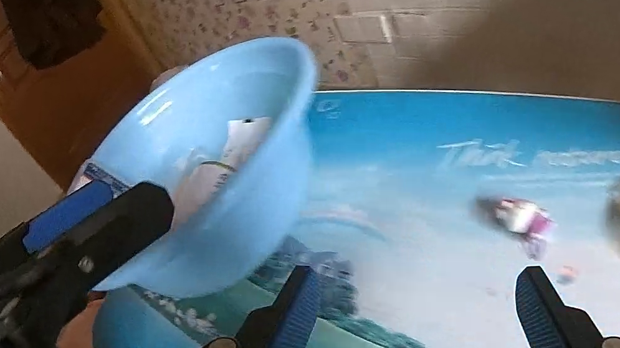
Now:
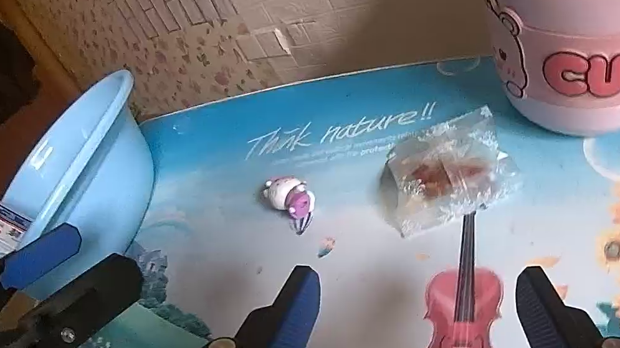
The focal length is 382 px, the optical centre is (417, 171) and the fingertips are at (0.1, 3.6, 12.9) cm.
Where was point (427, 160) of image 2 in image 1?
out of view
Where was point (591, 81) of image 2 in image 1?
out of view
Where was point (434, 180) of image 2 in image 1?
out of view
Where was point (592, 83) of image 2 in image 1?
out of view
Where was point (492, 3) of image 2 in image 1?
out of view
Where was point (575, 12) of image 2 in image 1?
out of view
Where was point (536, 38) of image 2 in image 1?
out of view
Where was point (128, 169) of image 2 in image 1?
[300, 156]
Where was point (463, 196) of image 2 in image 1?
out of view
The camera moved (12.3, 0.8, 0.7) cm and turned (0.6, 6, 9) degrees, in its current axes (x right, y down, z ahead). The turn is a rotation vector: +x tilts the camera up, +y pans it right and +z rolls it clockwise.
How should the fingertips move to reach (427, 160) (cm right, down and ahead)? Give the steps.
Match in image 1: out of view, so can't triangulate
Depth ≈ 20.2 cm
Right of the camera = (x − centre x) × depth / focal length = (427 − 417) × 20.2 / 382 = 0.5 cm
Down from the camera = (y − centre y) × depth / focal length = (160 − 171) × 20.2 / 382 = -0.6 cm
From the fingertips = (right, down, depth) − fingertips = (0.5, -0.6, 20.2) − (0.1, 3.6, 12.9) = (0.4, -4.2, 7.3) cm
Between the fingers? no
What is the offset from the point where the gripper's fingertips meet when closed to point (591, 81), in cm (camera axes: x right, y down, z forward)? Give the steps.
Match in image 1: out of view, so can't triangulate
Depth ≈ 16.5 cm
Right of the camera ≈ 8.3 cm
Down from the camera ≈ -4.3 cm
From the fingertips = (right, down, depth) − fingertips = (8.3, -4.3, 16.5) − (0.1, 3.6, 12.9) = (8.2, -7.9, 3.6) cm
Between the fingers? no
